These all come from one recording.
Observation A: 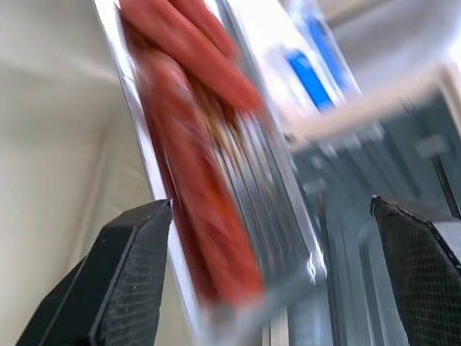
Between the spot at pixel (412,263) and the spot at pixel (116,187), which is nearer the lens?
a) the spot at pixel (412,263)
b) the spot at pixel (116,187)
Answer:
a) the spot at pixel (412,263)
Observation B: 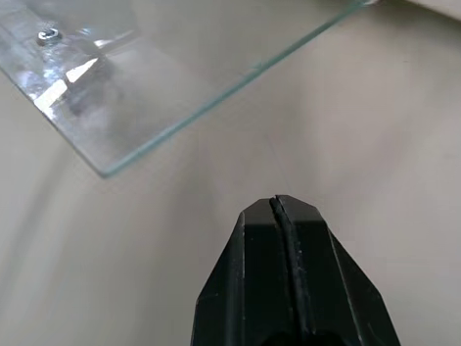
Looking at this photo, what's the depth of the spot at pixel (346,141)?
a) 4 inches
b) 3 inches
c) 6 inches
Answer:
c) 6 inches
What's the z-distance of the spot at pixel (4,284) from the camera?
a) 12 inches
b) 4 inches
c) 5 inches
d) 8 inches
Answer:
c) 5 inches
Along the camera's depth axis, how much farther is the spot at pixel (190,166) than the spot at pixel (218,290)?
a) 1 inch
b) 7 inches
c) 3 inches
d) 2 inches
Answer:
c) 3 inches
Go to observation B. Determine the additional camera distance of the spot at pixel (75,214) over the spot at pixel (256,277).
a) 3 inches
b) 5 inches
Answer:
a) 3 inches
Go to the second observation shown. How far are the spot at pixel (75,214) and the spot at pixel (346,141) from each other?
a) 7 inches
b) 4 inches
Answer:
b) 4 inches
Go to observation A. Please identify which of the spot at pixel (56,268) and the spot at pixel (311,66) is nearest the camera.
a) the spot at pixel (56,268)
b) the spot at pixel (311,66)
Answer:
a) the spot at pixel (56,268)
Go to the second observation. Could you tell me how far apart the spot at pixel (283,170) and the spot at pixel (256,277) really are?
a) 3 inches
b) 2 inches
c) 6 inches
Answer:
a) 3 inches
